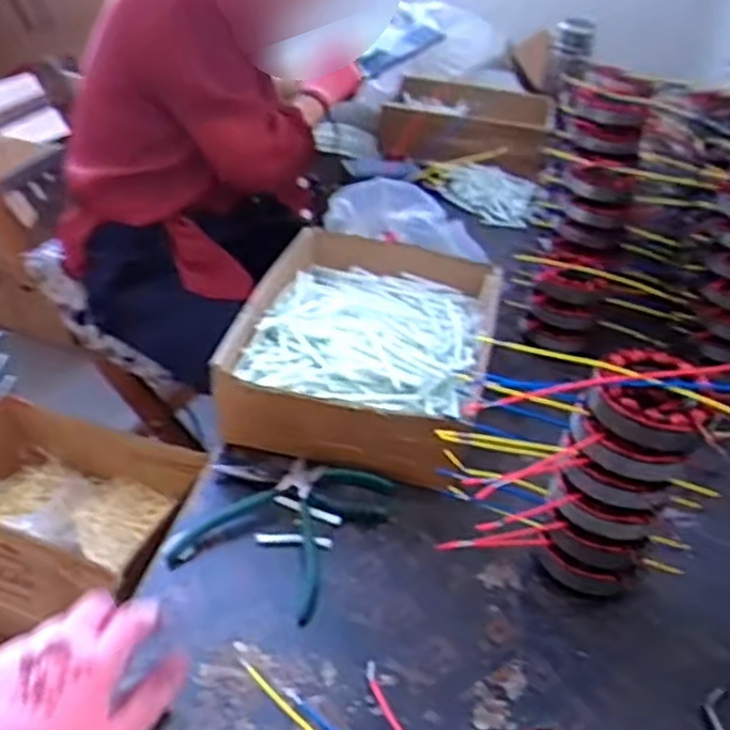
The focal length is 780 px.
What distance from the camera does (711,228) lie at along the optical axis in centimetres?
83.6

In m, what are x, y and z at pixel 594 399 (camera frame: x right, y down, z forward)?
(0.161, 0.024, 0.546)

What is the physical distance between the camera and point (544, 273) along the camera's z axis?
0.889m

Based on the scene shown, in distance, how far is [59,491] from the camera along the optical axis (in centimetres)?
112.4

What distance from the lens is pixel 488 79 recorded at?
1551mm

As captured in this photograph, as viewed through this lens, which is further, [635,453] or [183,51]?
[183,51]

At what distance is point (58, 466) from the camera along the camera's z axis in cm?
118.4

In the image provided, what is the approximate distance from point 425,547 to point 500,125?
2.866 feet

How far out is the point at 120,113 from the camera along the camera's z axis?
1.081 m

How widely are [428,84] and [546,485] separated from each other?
1040 millimetres

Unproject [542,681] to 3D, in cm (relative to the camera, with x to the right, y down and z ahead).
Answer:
(12.9, 23.1, 57.0)

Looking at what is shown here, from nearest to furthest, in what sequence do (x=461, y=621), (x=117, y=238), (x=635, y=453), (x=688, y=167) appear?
(x=635, y=453) → (x=461, y=621) → (x=688, y=167) → (x=117, y=238)

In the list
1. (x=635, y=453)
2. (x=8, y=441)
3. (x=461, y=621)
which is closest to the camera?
(x=635, y=453)

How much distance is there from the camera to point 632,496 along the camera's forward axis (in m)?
0.558

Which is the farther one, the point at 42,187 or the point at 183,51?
the point at 42,187

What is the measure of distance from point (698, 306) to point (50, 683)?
0.743 m

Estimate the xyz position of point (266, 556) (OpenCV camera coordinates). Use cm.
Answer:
(-8.0, 15.5, 63.4)

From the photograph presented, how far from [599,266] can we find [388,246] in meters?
0.252

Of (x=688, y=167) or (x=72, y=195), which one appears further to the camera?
(x=72, y=195)

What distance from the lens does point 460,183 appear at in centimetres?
128.9

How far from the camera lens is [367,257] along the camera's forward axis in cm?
96.1

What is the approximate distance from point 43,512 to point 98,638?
2.368 feet

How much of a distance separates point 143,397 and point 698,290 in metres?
0.839
